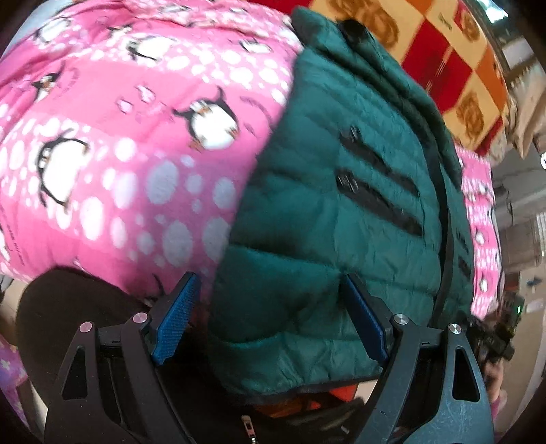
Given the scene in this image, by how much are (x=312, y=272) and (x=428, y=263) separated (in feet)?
0.44

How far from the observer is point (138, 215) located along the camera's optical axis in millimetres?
102

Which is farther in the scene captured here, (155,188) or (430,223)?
(430,223)

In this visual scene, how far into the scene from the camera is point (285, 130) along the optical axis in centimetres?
11.8

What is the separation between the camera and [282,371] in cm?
9.9

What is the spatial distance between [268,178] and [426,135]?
0.34 metres

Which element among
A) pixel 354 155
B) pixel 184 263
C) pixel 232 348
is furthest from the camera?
pixel 354 155

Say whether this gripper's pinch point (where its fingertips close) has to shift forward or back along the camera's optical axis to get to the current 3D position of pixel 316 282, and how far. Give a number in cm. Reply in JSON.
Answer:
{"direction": "back", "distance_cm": 2.4}

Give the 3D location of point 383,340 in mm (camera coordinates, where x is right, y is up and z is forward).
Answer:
(43, -44, 63)

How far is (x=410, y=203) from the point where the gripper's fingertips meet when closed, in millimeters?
144

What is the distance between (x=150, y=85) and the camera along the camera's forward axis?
0.12m

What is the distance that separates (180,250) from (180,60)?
0.16 m

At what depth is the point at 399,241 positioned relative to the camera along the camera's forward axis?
0.464 feet

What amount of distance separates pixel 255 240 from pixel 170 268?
0.05 m

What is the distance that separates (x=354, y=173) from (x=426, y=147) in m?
0.23

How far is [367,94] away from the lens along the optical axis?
0.19 metres

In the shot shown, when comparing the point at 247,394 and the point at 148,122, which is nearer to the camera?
the point at 247,394

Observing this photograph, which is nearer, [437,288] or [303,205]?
[303,205]

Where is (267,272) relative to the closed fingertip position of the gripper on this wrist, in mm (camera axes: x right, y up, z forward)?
(-1, 12, -35)

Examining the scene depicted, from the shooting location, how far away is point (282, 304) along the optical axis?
3.87 inches

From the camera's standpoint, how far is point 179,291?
0.09 metres

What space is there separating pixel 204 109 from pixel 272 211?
91 millimetres

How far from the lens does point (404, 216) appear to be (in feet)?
0.50

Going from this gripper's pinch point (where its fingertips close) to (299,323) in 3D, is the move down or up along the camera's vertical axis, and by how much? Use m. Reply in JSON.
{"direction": "down", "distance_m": 0.019}

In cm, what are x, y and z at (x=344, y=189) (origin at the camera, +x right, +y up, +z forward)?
(4.7, 2.2, 12.9)

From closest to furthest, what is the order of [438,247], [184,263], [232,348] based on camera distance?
[232,348] → [184,263] → [438,247]

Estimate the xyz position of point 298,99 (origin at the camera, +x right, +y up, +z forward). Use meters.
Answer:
(0.020, 0.089, 0.131)
